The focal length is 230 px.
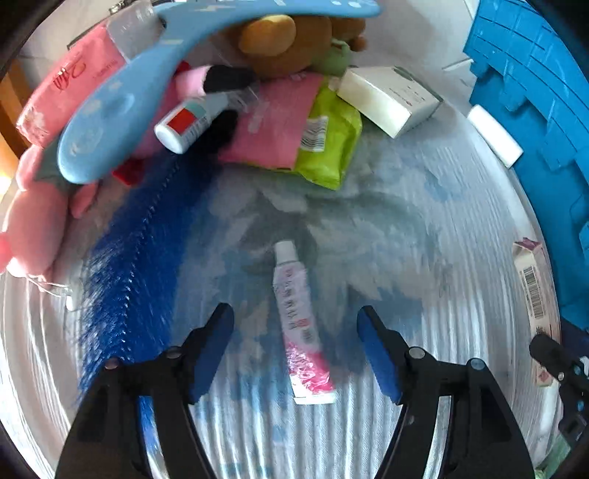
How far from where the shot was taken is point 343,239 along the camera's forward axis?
13.2cm

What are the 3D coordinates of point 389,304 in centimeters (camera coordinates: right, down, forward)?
(5.3, 3.1, 11.7)

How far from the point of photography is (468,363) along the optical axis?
61 mm

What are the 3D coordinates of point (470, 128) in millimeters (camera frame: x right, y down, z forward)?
(252, -173, 216)

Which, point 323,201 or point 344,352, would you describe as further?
point 323,201

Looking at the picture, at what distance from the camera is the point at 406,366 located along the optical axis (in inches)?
2.64

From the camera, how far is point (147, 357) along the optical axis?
0.290 feet

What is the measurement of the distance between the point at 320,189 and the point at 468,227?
0.411 ft

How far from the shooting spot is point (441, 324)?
112mm

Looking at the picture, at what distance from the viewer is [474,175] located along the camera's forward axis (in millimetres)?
171

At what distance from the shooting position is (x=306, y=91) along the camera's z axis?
180 mm

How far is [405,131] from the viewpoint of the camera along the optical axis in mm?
185

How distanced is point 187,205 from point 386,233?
0.131 metres

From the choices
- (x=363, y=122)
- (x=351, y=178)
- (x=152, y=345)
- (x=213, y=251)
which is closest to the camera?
(x=152, y=345)

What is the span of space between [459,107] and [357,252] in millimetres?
356

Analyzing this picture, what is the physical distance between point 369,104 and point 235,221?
0.163 m

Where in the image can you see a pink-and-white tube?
(300, 325)

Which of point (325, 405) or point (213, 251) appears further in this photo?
point (213, 251)
